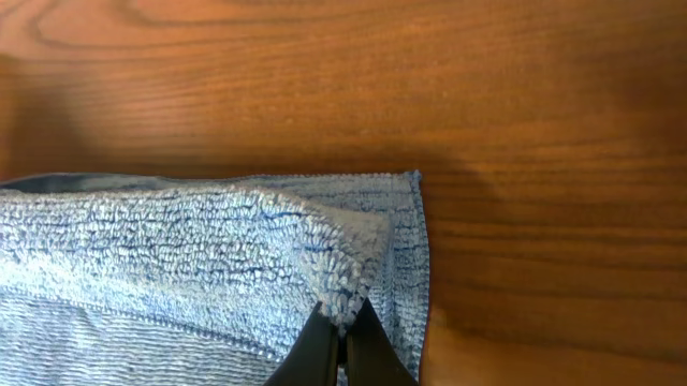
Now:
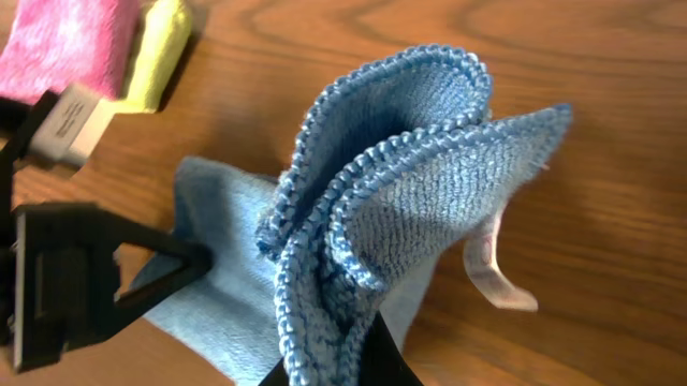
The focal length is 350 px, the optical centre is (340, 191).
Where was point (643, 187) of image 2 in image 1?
[365, 134]
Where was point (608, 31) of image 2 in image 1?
out of view
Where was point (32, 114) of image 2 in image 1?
moved
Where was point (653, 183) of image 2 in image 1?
[374, 129]
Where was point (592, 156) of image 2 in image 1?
[322, 110]
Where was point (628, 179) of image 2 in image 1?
[353, 129]
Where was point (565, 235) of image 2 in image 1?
hidden
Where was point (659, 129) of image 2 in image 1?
[382, 67]
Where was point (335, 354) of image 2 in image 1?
on the gripper
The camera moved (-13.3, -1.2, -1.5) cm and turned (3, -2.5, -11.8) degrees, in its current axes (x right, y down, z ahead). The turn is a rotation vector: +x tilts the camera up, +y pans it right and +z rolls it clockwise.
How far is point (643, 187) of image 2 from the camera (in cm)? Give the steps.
In image 1: (365, 134)
Lens distortion: small
Without the rotation = (365, 134) rotated by (-3, 2.5, 11.8) degrees = (389, 160)
Disparity in x = 389 - 643 = -254 px
Pixels from centre = 389 - 340 = 49 px
Depth = (focal length * move right - pixels from centre * move ahead) / disparity = (350 * (-13.3) - 49 * (-1.5)) / (-254) = (-4655 - (-73.5)) / (-254) = -4581.5 / (-254) = 18.0 cm
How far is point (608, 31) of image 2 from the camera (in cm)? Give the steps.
In image 1: out of view, so can't triangulate
Depth ≈ 21.8 cm
